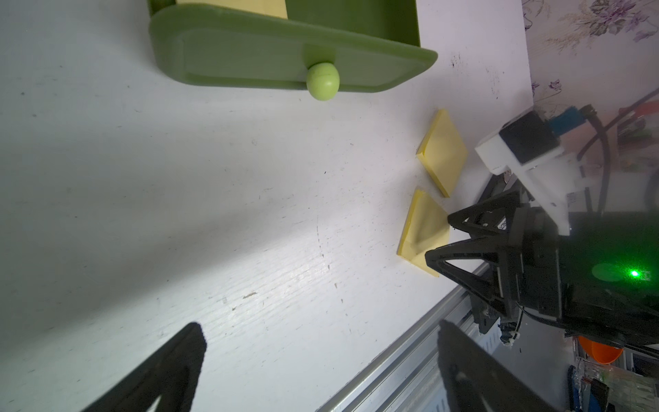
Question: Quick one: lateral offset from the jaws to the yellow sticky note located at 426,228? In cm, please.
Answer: right by 12.2cm

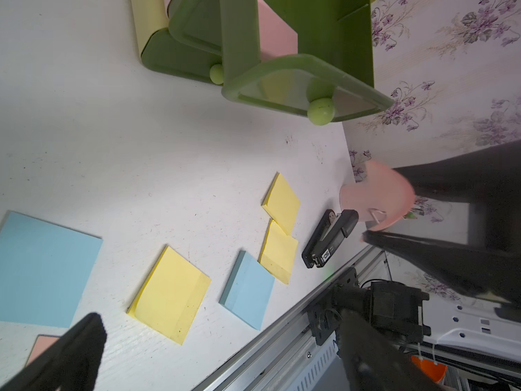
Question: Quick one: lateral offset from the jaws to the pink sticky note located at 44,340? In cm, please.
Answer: left by 15.7cm

